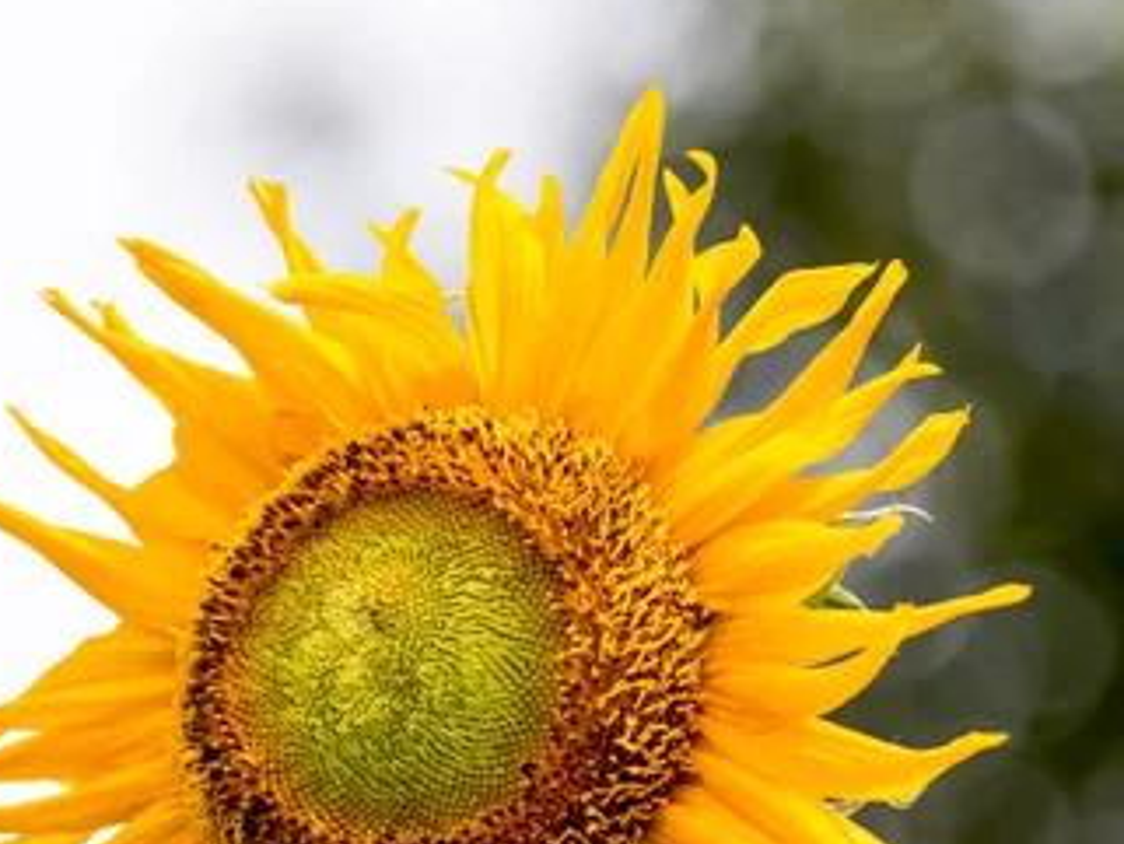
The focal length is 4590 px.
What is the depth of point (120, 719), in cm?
72.1
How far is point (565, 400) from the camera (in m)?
0.709
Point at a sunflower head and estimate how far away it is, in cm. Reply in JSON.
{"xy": [467, 684], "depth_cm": 70.9}
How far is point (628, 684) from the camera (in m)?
0.713
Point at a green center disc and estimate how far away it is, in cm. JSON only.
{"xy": [404, 663], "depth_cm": 70.6}
